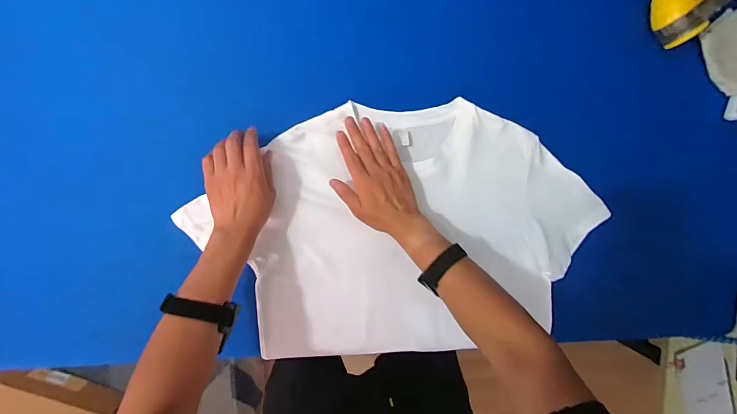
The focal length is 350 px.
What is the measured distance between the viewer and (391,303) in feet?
1.949

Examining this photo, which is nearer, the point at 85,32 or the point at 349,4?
the point at 85,32

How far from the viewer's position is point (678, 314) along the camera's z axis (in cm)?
88.5

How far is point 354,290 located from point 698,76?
801 mm

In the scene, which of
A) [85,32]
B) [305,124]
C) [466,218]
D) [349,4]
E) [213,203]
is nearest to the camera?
[213,203]

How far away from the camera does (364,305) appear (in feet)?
1.968

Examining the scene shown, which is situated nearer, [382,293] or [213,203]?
[213,203]

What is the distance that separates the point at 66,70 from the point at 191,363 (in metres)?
0.703

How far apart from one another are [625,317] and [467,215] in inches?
30.68

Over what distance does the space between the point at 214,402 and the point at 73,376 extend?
0.405 metres

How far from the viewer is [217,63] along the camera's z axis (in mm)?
953

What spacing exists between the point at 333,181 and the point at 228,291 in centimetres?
21.1

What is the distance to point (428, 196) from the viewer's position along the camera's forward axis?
0.598 metres

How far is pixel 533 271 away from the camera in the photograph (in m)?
0.618

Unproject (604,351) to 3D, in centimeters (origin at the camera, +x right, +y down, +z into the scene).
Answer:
(106.4, 65.2, 156.8)

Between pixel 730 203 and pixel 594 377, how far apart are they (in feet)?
4.065

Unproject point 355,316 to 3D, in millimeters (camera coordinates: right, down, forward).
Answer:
(-22, 191, 605)

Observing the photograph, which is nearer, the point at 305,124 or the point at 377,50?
the point at 305,124

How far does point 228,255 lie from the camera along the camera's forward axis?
1.486 ft

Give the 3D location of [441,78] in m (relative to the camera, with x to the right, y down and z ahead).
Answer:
(0.226, -0.397, 1.073)

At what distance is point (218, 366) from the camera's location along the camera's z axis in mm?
1098

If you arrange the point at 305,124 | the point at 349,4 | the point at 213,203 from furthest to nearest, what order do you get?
1. the point at 349,4
2. the point at 305,124
3. the point at 213,203

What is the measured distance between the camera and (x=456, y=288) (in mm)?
458
